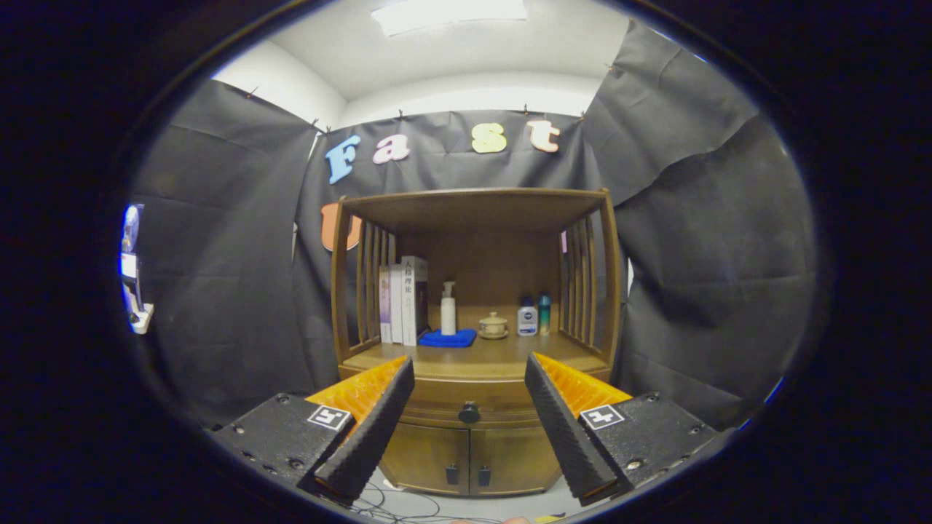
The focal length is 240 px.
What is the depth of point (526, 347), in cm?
56.7
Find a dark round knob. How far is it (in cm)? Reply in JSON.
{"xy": [470, 412], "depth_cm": 32.0}
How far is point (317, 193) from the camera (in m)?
1.029
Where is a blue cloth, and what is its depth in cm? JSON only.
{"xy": [438, 340], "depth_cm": 58.4}
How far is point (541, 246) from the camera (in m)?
0.744
